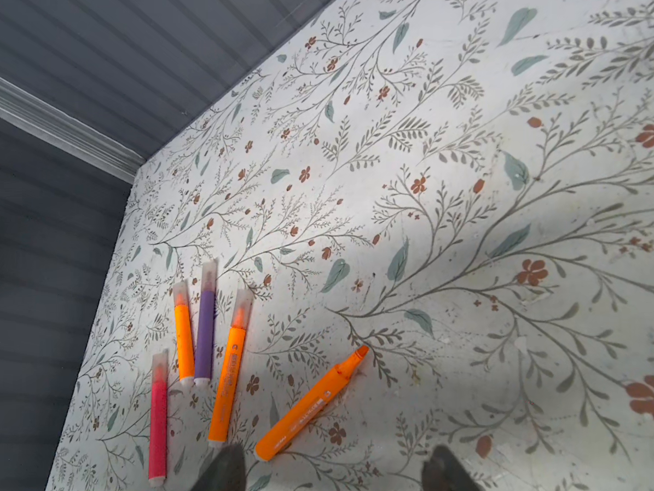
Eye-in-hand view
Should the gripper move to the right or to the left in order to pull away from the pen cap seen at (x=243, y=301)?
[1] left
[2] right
2
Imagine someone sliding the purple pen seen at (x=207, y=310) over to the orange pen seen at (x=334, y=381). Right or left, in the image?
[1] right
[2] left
1
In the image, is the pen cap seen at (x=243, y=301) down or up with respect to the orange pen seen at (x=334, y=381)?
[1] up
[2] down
1
